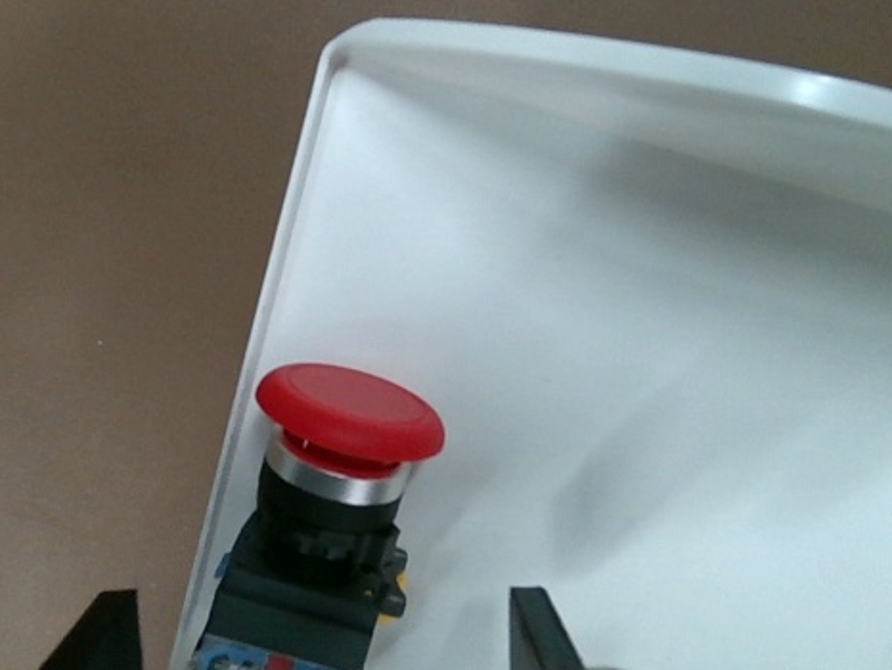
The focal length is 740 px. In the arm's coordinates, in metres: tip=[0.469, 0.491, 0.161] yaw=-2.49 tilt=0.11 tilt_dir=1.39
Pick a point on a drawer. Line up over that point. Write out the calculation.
Drawer: pixel (674, 358)
Spot straight below the gripper: (323, 611)
Offset right in the picture: about 0.083 m
Offset up in the picture: about 0.051 m
Picture right, in the arm's axes = (cos(yaw), sin(yaw)) = (cos(-2.49), sin(-2.49)) = (-0.795, -0.606)
Picture up, in the arm's axes = (-sin(yaw), cos(yaw)) = (0.606, -0.795)
Move = offset right * picture right + offset up * picture up = 0.083 * (-0.795, -0.606) + 0.051 * (0.606, -0.795) = (-0.035, -0.091) m
Goal = tip + move = (0.469, 0.491) + (-0.035, -0.091) = (0.434, 0.400) m
Length of the move = sqrt((-0.035)^2 + (-0.091)^2) = 0.097 m
Already lined up (within 0.02 m)? 0.097 >= 0.02, so no
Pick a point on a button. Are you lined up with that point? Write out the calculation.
Button: pixel (326, 512)
Spot straight below the gripper: (323, 611)
Offset right in the picture: about 0.001 m
Offset up in the picture: about 0.023 m
Picture right, in the arm's axes = (cos(yaw), sin(yaw)) = (cos(-2.49), sin(-2.49)) = (-0.795, -0.606)
Picture up, in the arm's axes = (-sin(yaw), cos(yaw)) = (0.606, -0.795)
Move = offset right * picture right + offset up * picture up = 0.001 * (-0.795, -0.606) + 0.023 * (0.606, -0.795) = (0.013, -0.019) m
Goal = tip + move = (0.469, 0.491) + (0.013, -0.019) = (0.482, 0.472) m
Length of the move = sqrt(0.013^2 + (-0.019)^2) = 0.023 m
Lined up (within 0.02 m)? 0.023 >= 0.02, so no
